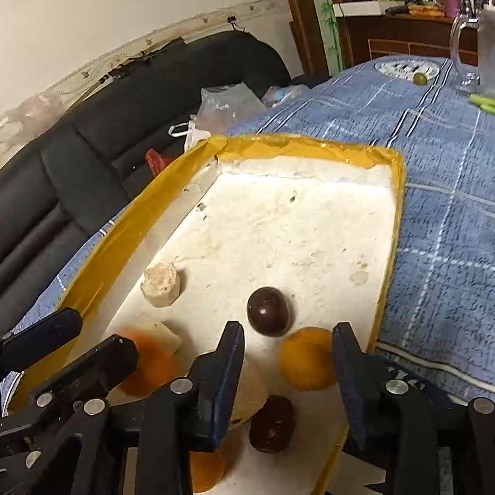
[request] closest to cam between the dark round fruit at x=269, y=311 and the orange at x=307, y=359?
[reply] The orange.
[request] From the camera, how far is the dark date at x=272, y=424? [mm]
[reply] About 119 millimeters.
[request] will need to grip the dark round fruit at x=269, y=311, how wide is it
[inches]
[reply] About 1.0 inches.
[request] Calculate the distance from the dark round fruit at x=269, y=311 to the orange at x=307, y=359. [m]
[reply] About 0.039 meters.
